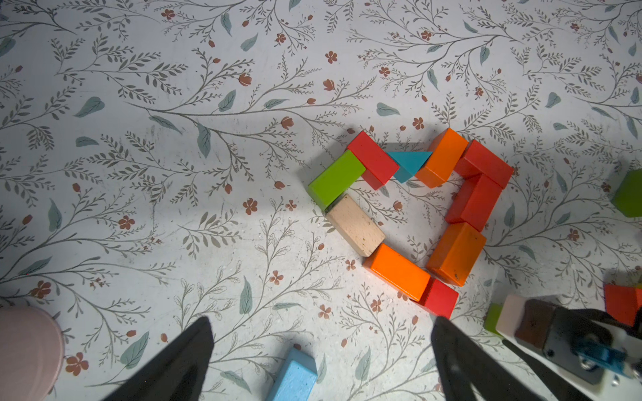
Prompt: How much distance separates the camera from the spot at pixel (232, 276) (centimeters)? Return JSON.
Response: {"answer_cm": 23.8}

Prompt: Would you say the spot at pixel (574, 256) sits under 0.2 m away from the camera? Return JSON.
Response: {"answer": false}

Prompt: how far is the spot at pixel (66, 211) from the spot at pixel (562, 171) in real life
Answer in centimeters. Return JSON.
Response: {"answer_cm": 60.1}

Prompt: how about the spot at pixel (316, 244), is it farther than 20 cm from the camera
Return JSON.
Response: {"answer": true}

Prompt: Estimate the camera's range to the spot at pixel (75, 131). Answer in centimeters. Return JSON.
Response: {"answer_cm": 24.7}

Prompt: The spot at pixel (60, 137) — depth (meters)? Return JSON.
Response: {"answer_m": 0.244}

